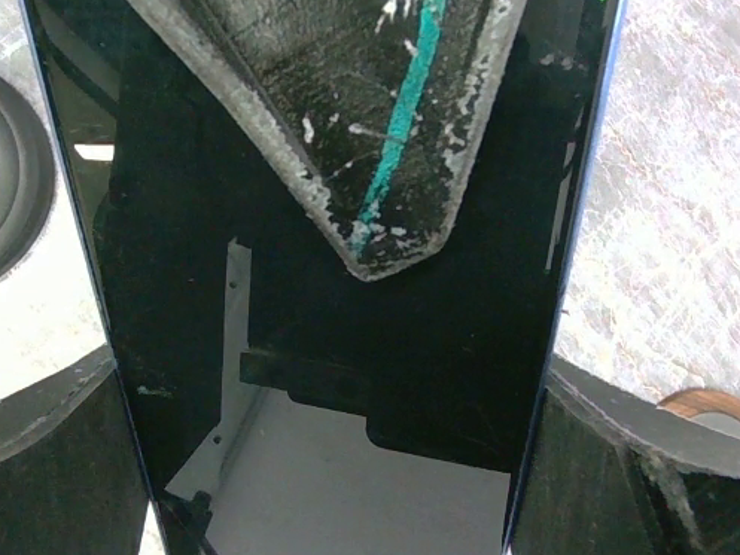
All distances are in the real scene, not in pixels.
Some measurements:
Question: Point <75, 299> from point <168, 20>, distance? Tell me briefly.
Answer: approx 10.4 in

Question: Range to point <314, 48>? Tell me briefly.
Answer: Roughly 2.6 in.

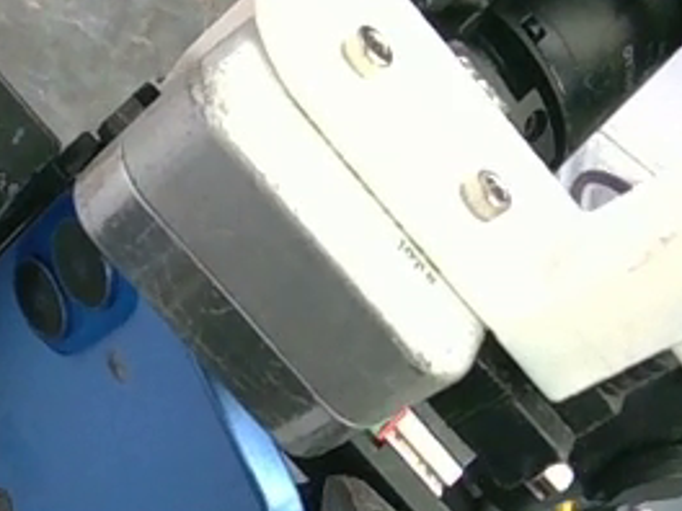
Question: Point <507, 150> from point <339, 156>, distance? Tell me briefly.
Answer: approx 1.0 in

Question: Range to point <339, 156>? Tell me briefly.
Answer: Roughly 4.5 in.

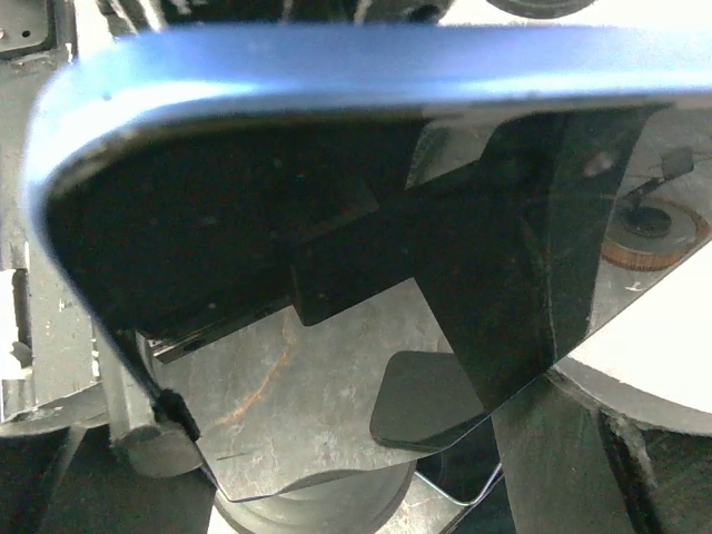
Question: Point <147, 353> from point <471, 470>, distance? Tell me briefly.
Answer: approx 9.8 in

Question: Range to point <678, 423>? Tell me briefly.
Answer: Roughly 2.6 in.

